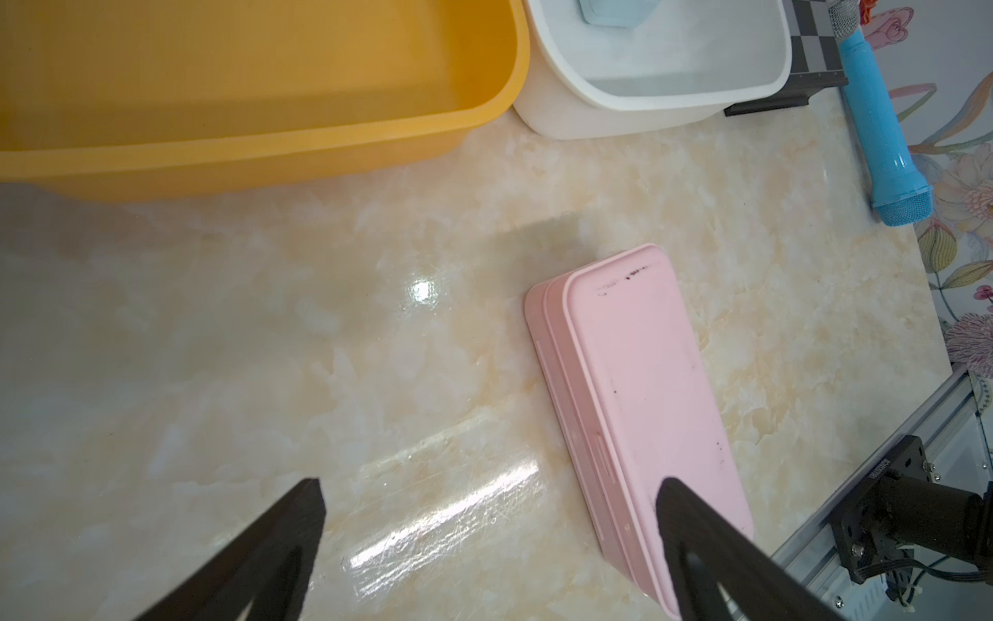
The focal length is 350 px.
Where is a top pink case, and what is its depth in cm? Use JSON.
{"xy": [608, 322], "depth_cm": 19.8}
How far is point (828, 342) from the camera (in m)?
0.384
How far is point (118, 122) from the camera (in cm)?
16.8
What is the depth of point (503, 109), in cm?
17.1
